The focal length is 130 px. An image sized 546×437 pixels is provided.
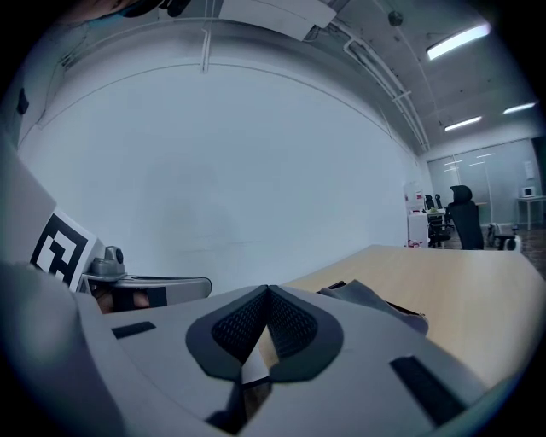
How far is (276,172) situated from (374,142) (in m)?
1.33

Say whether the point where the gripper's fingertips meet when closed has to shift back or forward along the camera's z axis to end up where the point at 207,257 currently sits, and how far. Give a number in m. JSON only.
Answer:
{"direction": "forward", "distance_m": 0.334}

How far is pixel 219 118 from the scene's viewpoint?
0.48m

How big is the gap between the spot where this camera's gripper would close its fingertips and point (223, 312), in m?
0.05

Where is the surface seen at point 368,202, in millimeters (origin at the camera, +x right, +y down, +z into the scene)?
(735, -129, 855)

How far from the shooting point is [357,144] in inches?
34.58

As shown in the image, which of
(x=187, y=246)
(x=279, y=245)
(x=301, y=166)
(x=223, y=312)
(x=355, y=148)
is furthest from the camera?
(x=355, y=148)

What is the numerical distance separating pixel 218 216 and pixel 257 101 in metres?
0.65

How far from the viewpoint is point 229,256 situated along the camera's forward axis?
470 millimetres

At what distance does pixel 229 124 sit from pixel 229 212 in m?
0.42

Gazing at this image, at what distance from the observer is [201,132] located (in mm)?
453

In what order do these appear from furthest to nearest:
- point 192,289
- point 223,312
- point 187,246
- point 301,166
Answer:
1. point 301,166
2. point 187,246
3. point 192,289
4. point 223,312

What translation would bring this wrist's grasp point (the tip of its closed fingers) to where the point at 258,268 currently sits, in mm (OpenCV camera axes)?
(-55, 147, 401)

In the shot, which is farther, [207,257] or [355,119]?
[355,119]

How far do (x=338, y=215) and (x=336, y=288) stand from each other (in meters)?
0.49

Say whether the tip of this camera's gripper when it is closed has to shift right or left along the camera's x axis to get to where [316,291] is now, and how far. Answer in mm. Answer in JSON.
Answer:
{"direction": "right", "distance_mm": 165}

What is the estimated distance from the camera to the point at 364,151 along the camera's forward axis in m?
0.92

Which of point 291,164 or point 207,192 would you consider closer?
point 207,192

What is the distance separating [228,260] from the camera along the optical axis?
18.40 inches

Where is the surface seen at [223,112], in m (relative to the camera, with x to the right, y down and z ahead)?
(-0.241, -0.515, 0.490)

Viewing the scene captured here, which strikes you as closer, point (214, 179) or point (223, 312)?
point (223, 312)

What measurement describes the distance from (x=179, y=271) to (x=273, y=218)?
0.43 m

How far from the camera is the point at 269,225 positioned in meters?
0.54

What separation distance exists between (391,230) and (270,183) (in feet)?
4.25

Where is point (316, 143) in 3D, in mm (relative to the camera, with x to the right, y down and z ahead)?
(256, -453, 686)

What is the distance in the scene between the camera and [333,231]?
2.226 feet

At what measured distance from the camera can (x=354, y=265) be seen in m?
0.57
